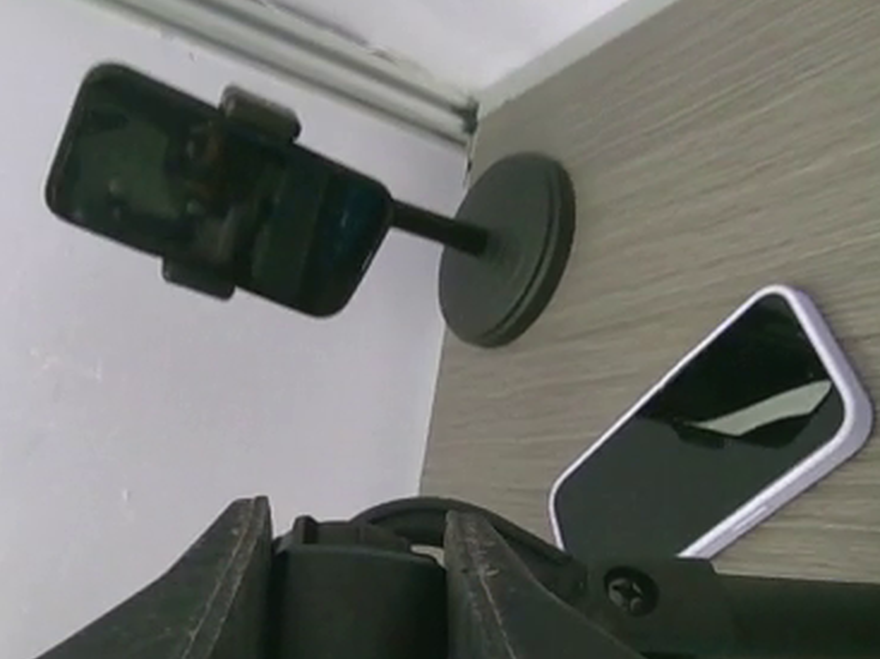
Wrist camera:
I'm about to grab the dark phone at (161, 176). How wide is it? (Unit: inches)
2.9

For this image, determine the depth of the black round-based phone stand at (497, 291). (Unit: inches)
20.4

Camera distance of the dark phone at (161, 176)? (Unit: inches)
16.4

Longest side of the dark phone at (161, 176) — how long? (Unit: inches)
5.9

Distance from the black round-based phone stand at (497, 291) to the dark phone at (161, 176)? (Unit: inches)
7.6

